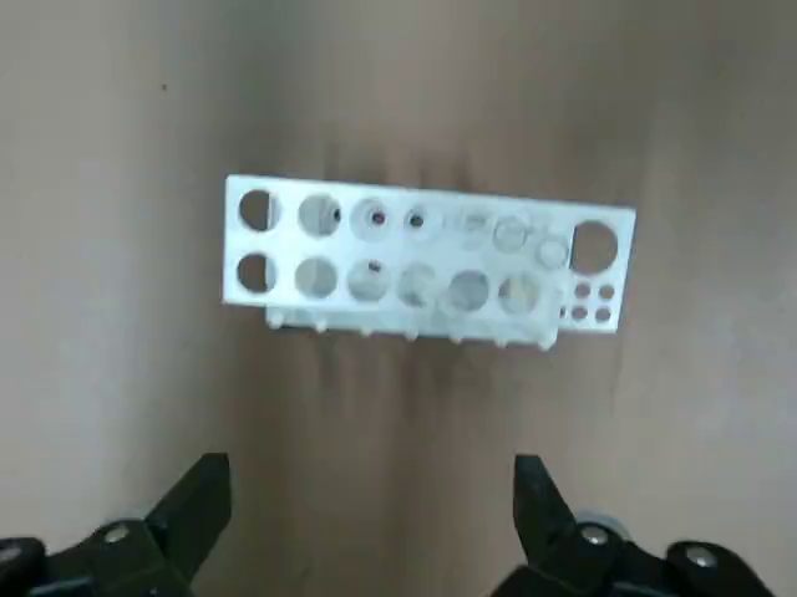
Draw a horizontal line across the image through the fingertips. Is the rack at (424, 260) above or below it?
Above.
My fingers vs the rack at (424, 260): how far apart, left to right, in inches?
Right by 0.7 inches.
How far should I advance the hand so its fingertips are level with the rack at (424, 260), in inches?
Around 4.6 inches.
